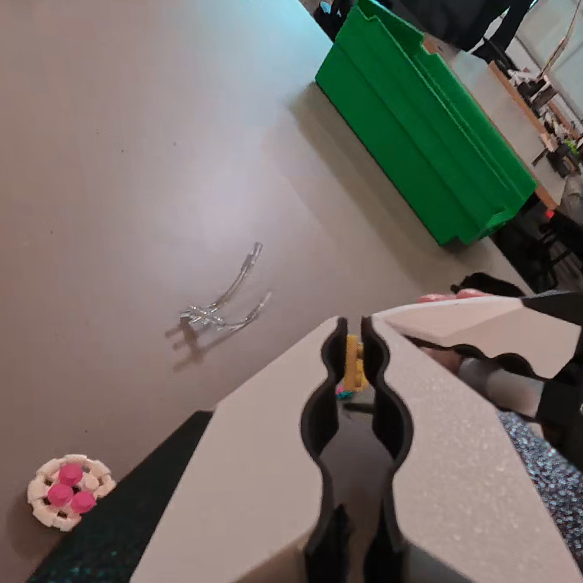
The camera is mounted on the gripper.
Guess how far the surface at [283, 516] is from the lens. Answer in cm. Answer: Close to 7.0 centimetres.
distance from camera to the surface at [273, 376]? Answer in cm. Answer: That's 10.6 centimetres.
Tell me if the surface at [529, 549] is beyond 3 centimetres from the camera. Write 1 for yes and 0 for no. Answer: 1
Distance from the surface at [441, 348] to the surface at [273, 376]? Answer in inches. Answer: Straight line: 3.0 inches.
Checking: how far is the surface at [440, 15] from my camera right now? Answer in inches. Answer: Looks like 84.6 inches.
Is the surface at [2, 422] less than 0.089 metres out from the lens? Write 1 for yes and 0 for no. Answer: 0
